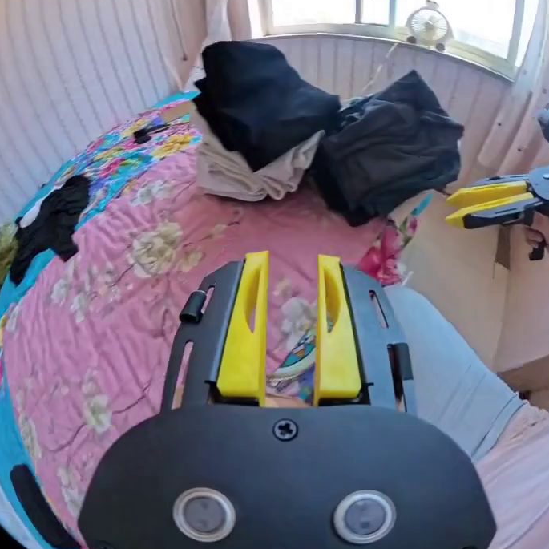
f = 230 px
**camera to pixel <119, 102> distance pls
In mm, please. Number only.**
1154

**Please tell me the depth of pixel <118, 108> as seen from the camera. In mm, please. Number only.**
1183

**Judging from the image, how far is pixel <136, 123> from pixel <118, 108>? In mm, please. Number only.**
349

